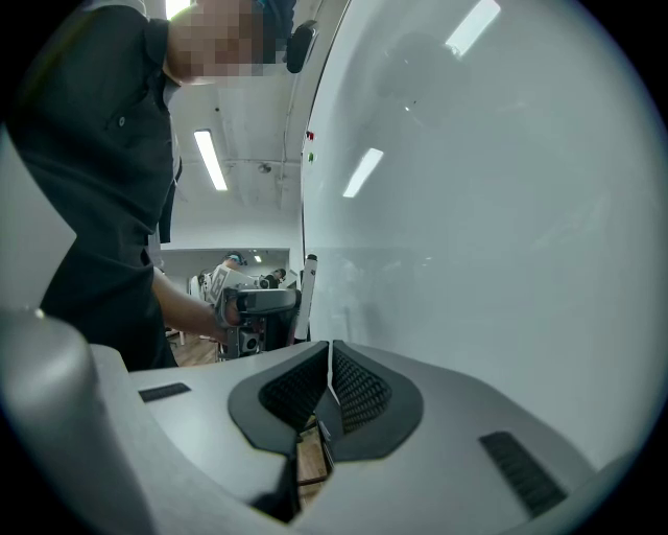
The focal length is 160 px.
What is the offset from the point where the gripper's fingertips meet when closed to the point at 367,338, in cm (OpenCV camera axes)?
(4.5, 2.8, 6.3)

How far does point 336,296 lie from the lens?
26.6 cm

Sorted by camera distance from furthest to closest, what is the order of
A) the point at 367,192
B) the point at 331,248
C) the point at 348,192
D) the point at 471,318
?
the point at 331,248 > the point at 348,192 > the point at 367,192 > the point at 471,318

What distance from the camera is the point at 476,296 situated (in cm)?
6.3

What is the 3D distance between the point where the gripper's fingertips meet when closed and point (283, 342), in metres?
0.120

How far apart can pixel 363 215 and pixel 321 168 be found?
246 millimetres

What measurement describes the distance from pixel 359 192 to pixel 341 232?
71 mm

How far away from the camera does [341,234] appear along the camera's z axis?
236mm

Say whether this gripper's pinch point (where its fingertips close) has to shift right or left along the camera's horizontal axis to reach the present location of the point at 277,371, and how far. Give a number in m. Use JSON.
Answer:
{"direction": "left", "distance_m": 0.020}

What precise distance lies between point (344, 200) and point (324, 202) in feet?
0.386

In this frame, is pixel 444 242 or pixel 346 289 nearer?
pixel 444 242

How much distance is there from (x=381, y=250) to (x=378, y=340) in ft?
0.295

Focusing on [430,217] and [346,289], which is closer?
[430,217]

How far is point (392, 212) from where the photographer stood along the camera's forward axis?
125 millimetres

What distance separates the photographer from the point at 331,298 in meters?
0.296

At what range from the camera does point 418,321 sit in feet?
0.335

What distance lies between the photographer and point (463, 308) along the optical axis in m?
0.070

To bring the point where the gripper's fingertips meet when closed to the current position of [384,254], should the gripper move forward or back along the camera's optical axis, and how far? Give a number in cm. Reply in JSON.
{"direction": "forward", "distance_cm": 3.4}

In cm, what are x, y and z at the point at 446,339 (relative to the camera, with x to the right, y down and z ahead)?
(6.8, 4.3, 7.9)

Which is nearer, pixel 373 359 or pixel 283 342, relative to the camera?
pixel 373 359

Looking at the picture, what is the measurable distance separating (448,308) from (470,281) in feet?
0.070

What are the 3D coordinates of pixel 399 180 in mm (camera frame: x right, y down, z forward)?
(52, -71, 113)

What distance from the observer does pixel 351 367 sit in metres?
0.079

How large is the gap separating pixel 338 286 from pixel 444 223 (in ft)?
0.635

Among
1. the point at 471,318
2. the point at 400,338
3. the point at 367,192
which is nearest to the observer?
the point at 471,318

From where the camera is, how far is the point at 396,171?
0.115 m

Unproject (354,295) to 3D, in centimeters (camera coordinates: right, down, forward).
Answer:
(2.6, 3.6, 20.2)
